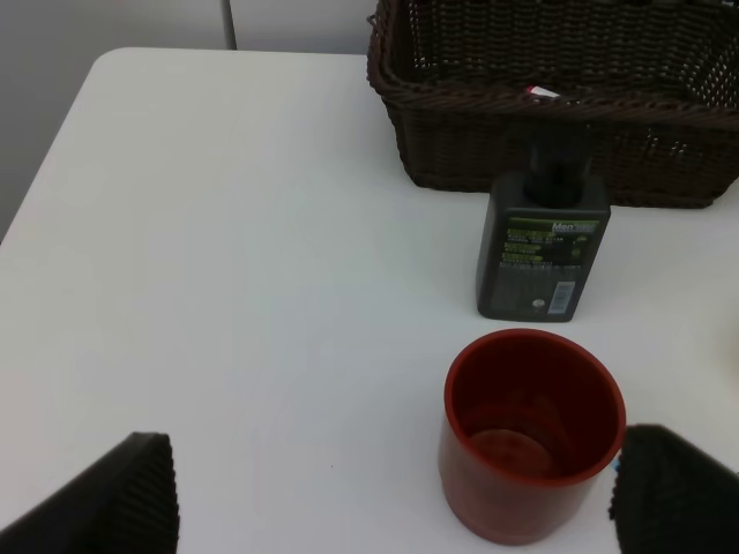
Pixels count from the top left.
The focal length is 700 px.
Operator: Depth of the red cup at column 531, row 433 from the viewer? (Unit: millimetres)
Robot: The camera is 390 millimetres from the red cup at column 531, row 433.
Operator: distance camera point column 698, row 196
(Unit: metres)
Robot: Depth: 0.510 metres.
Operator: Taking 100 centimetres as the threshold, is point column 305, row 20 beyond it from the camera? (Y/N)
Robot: N.
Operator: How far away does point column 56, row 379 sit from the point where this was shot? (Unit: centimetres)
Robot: About 42.1 centimetres.
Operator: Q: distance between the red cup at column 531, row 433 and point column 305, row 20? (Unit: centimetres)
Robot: Straight line: 45.3 centimetres.
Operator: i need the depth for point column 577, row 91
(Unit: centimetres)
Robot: The depth is 61.4 centimetres.
